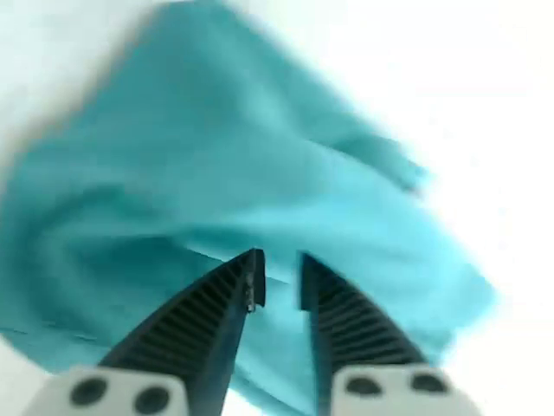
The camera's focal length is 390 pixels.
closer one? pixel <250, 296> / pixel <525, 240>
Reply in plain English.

Comparing pixel <250, 296> with pixel <525, 240>, the nearer to the camera is pixel <250, 296>.

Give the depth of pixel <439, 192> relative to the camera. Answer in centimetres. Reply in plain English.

In camera coordinates, pixel <439, 192> has a depth of 18.0 centimetres.

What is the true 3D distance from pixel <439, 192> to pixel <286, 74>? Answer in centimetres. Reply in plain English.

A string stretched from pixel <439, 192> to pixel <286, 74> would measure 8.7 centimetres.

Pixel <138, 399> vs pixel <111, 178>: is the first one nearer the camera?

yes

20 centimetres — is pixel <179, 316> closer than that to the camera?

yes

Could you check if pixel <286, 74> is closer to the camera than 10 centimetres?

no

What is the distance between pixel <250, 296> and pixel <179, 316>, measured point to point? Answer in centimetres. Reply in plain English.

Between pixel <250, 296> and pixel <179, 316>, the distance is 2.8 centimetres.

